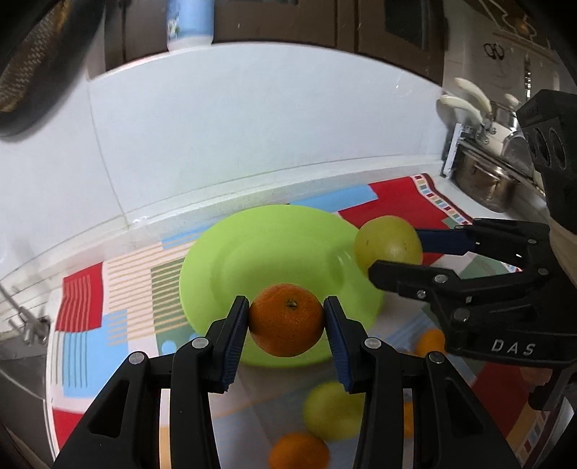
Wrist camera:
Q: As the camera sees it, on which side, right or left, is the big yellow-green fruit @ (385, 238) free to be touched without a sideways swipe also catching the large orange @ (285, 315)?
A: Right
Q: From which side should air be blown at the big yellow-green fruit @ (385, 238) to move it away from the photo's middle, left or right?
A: Left
